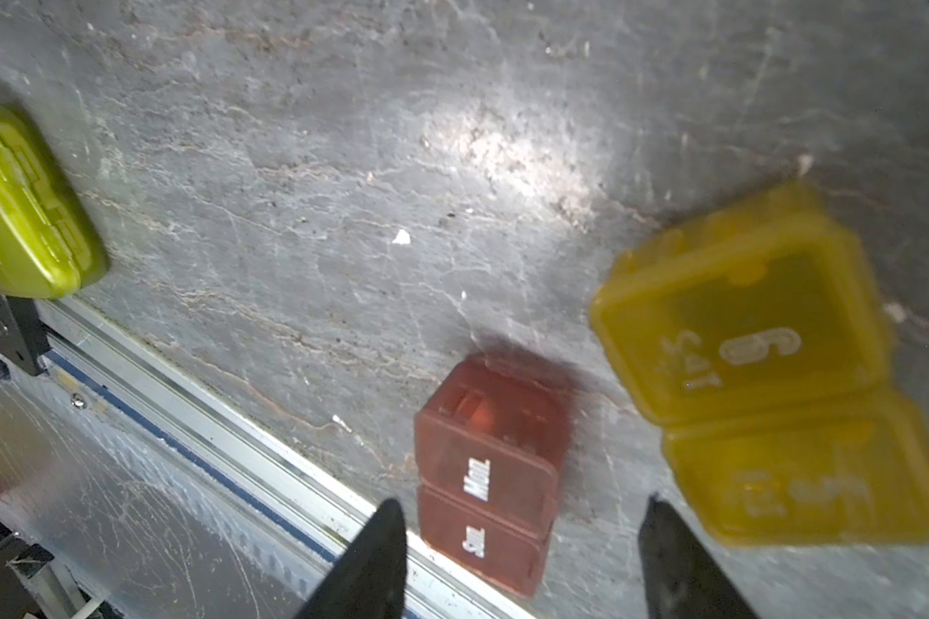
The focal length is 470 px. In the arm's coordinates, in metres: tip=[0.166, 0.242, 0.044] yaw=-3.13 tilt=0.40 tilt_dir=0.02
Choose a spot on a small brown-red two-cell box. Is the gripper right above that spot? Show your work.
Small brown-red two-cell box: at (487, 470)
Going straight down, the gripper lands at: (587, 398)
Offset right in the image ≈ -0.020 m
Offset up in the image ≈ -0.014 m
Image right, in the arm's axes = (cos(yaw), sin(yaw)) = (cos(-3.13), sin(-3.13)) = (-1.000, -0.012)
Image up, in the arm's axes = (-sin(yaw), cos(yaw)) = (0.012, -1.000)
Move = offset right * image right + offset up * image up = -0.020 * (-1.000, -0.012) + (-0.014) * (0.012, -1.000) = (0.020, 0.014) m
Target = tip + move = (0.166, 0.242) + (0.020, 0.014) = (0.186, 0.256) m
Length of the move = sqrt(0.020^2 + 0.014^2) = 0.024 m
Lined up (within 0.02 m)? 0.024 >= 0.02, so no
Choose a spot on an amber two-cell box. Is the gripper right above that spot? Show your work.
Amber two-cell box: at (757, 369)
Going straight down, the gripper lands at: (587, 398)
Offset right in the image ≈ 0.033 m
Offset up in the image ≈ 0.038 m
Image right, in the arm's axes = (cos(yaw), sin(yaw)) = (cos(-3.13), sin(-3.13)) = (-1.000, -0.012)
Image up, in the arm's axes = (-sin(yaw), cos(yaw)) = (0.012, -1.000)
Move = offset right * image right + offset up * image up = 0.033 * (-1.000, -0.012) + 0.038 * (0.012, -1.000) = (-0.033, -0.038) m
Target = tip + move = (0.166, 0.242) + (-0.033, -0.038) = (0.133, 0.204) m
Length of the move = sqrt((-0.033)^2 + (-0.038)^2) = 0.050 m
Lined up (within 0.02 m)? 0.050 >= 0.02, so no
